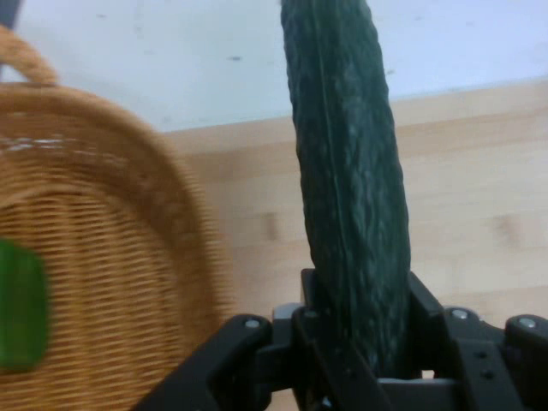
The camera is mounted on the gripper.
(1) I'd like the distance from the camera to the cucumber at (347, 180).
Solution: 0.144 metres
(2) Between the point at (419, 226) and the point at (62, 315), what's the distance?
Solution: 0.241 metres
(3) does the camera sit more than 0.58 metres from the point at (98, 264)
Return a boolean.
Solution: false
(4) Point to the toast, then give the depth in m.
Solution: I don't see any toast in this image.
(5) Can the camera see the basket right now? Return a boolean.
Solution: true
